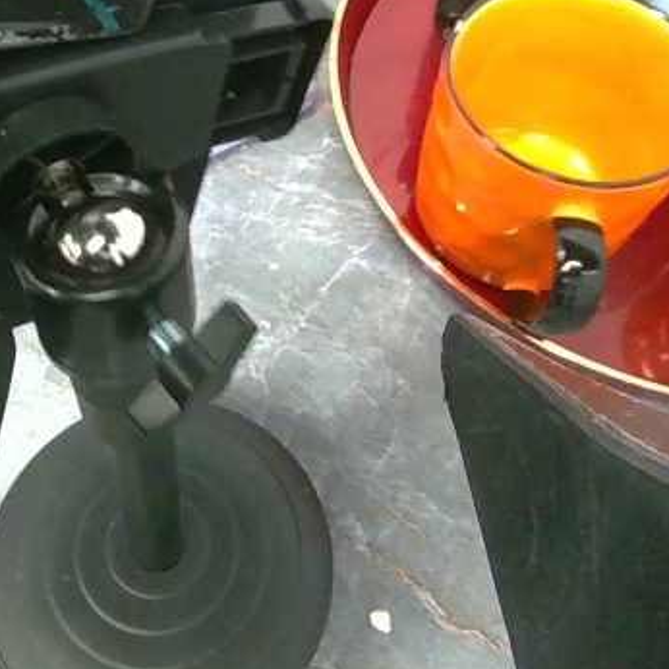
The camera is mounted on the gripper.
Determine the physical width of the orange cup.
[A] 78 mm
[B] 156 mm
[A]
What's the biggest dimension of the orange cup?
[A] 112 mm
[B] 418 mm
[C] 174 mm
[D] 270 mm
[A]
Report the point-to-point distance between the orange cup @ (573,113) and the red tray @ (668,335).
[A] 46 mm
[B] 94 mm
[B]
